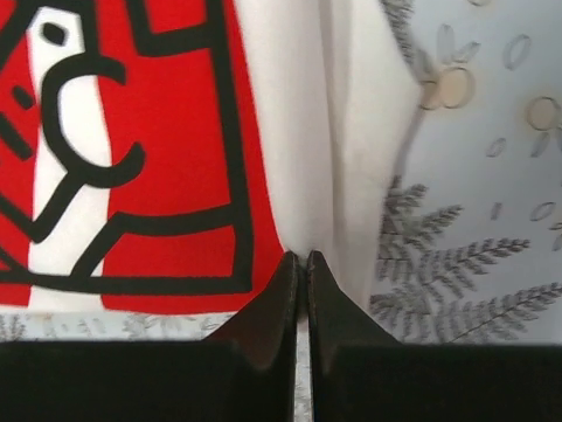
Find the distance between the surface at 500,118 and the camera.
approximately 0.121 metres

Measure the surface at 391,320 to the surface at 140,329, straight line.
approximately 0.119 metres

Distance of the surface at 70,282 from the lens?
approximately 0.203 metres

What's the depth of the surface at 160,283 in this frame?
approximately 0.188 metres

